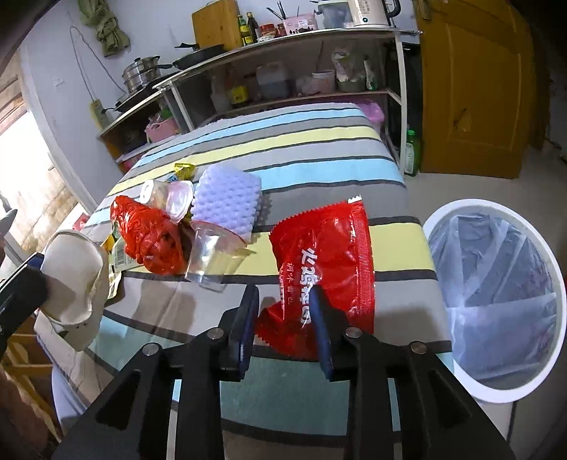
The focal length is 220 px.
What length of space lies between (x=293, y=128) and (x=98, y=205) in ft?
4.70

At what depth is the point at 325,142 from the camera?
27.0cm

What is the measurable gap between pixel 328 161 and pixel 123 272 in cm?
26.8

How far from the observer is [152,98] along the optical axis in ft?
2.53

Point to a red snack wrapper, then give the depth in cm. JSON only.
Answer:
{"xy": [326, 269], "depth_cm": 11.4}

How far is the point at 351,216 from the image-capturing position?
11.6 centimetres

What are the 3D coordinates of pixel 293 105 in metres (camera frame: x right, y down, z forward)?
(0.065, -0.734, 1.043)

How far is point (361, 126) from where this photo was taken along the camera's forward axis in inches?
11.34

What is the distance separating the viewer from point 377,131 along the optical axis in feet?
2.65

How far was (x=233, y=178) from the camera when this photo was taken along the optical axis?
18.0 centimetres

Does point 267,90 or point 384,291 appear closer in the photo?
point 384,291

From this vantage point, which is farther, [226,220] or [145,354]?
[226,220]

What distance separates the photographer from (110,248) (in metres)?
0.21

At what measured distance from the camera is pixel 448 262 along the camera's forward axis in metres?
0.25

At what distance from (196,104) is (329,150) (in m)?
1.07

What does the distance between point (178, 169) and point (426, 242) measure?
0.32 metres

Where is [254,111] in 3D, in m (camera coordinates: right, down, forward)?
(-0.161, -0.750, 1.135)

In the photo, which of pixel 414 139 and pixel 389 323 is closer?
pixel 389 323

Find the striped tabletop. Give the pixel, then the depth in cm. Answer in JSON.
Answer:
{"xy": [319, 142], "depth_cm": 27.4}
